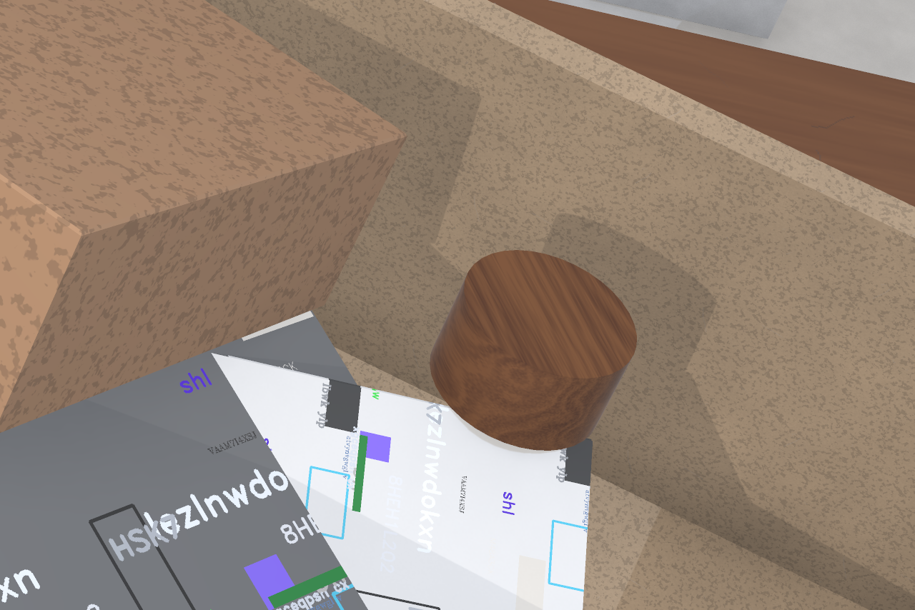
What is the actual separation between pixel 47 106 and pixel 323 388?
0.443ft

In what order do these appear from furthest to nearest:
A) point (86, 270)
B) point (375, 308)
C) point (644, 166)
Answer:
point (375, 308), point (644, 166), point (86, 270)

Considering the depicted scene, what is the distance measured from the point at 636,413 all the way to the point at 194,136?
0.248 meters

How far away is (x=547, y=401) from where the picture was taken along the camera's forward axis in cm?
84.1

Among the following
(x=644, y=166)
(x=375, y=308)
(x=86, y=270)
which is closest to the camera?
(x=86, y=270)

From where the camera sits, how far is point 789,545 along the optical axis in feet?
3.246

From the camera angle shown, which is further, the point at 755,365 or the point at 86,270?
the point at 755,365

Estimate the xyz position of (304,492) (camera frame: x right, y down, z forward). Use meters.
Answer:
(-0.043, 0.052, 0.826)

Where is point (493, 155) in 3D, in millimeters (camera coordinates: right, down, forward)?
(11, -46, 914)

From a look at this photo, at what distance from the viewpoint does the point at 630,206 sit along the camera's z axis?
0.907 meters

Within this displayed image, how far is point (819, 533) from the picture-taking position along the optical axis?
980 mm

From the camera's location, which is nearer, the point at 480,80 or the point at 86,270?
the point at 86,270

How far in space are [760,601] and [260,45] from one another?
270mm

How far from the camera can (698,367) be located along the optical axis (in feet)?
3.103

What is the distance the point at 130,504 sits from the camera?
79.5 centimetres

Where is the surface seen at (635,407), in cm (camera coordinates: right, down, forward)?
(5.8, 3.4, 97.1)

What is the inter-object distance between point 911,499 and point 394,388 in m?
0.178

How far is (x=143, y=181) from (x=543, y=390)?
0.154 meters

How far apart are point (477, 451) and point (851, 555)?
18.5cm

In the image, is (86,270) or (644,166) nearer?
(86,270)

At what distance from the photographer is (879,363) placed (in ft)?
2.998

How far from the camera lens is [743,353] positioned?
3.064ft

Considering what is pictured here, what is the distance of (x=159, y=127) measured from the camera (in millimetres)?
771
